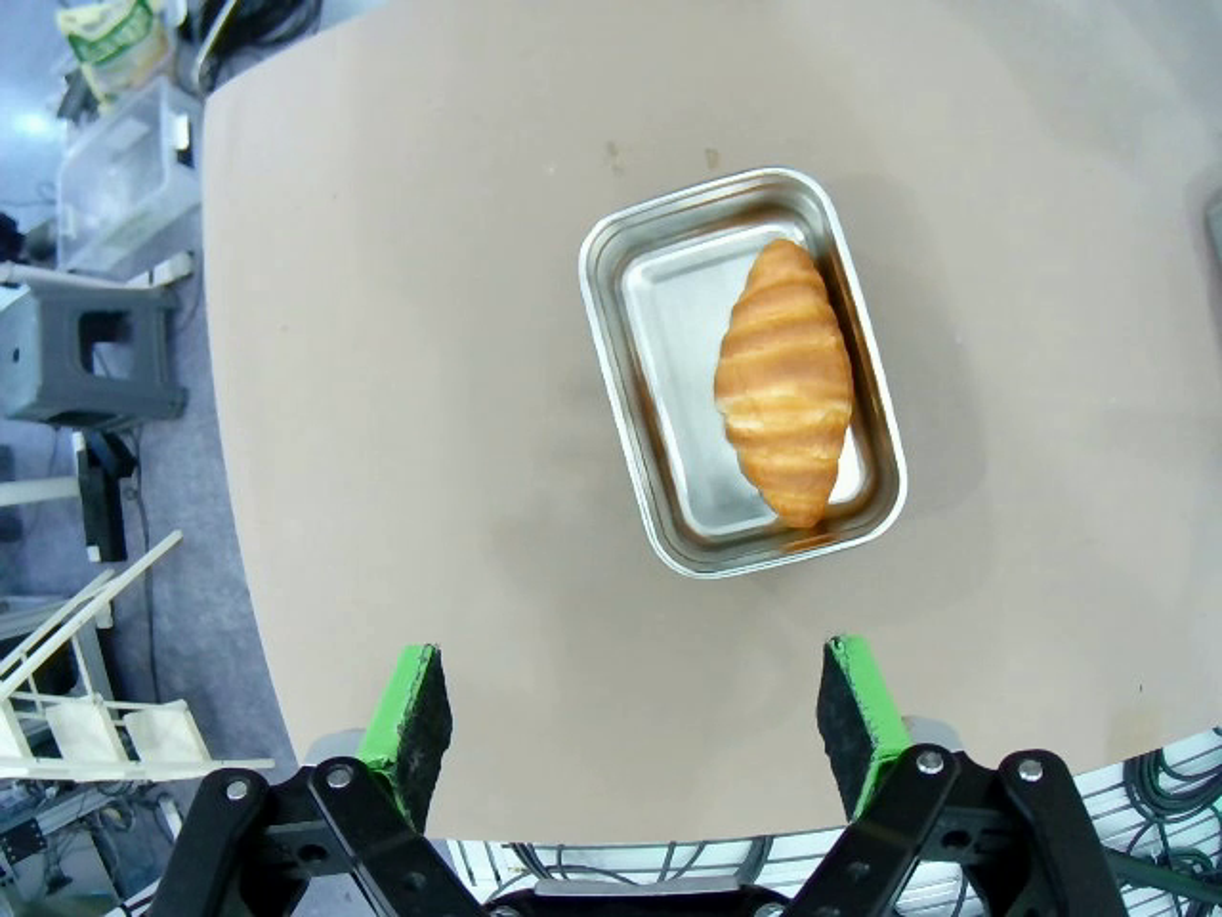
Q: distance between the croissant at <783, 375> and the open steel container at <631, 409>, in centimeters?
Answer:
8 centimeters.
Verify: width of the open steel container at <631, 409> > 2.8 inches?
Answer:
Yes.
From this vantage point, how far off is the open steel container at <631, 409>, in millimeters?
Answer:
345 millimeters.
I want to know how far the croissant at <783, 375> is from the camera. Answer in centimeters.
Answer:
32 centimeters.
